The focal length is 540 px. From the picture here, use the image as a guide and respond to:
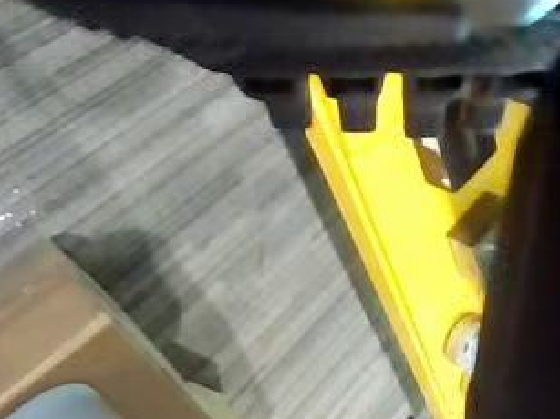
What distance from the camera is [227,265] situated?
988 mm

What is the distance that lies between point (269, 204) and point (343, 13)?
3.058 ft

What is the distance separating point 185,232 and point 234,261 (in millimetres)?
123

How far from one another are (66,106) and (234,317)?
1.616 ft

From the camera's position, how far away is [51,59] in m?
0.714

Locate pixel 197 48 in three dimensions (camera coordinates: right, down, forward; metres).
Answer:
(-0.009, -0.018, 0.063)

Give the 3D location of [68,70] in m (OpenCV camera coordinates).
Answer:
(-0.254, -0.173, 0.726)

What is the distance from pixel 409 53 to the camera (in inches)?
2.41

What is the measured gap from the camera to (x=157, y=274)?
91.4 cm

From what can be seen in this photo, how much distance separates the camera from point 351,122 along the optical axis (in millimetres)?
141

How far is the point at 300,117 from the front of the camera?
0.126m

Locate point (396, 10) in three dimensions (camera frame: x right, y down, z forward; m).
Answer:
(0.011, -0.019, 0.049)

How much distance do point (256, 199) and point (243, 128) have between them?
5.41 inches

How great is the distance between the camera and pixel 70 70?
72.7 centimetres

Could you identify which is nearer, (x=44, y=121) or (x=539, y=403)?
(x=539, y=403)

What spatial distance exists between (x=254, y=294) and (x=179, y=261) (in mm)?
190

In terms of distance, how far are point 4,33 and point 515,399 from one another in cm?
74.2

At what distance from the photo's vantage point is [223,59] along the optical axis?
0.068 m

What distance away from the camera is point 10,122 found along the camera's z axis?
0.723 metres
